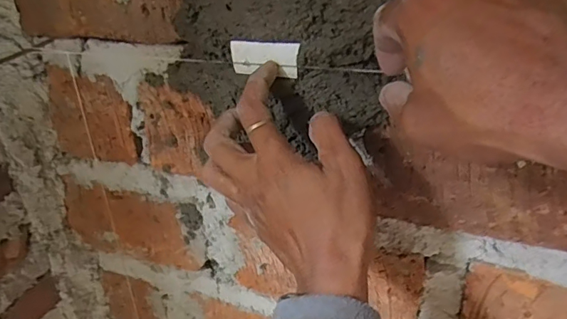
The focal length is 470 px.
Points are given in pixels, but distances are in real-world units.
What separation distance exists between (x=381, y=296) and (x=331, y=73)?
0.22 meters

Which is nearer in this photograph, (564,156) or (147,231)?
(564,156)

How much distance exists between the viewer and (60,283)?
604mm

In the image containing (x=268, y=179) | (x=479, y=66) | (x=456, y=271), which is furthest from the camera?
(x=456, y=271)

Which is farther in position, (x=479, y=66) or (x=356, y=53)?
(x=356, y=53)

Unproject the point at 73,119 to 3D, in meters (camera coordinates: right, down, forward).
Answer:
(-0.232, -0.044, 0.512)

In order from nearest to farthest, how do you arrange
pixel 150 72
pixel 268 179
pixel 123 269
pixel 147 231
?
pixel 268 179, pixel 150 72, pixel 147 231, pixel 123 269

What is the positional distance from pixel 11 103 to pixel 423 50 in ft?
1.52

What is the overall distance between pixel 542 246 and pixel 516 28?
8.96 inches

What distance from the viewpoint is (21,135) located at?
517 millimetres

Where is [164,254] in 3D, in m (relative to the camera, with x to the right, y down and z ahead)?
(-0.141, 0.112, 0.550)

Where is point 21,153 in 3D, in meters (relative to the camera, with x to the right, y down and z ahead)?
(-0.293, -0.007, 0.521)

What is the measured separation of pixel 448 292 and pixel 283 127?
206 mm

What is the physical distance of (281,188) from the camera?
11.62 inches

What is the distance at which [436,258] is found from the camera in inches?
15.64

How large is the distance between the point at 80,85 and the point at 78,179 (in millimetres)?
121

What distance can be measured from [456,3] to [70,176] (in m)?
0.49

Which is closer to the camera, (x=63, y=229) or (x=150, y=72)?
(x=150, y=72)

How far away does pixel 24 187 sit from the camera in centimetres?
53.2

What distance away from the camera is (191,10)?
370mm

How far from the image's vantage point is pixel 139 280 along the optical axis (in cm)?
59.8

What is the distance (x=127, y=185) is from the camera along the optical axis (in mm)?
518

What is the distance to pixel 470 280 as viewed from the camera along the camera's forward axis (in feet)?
1.27
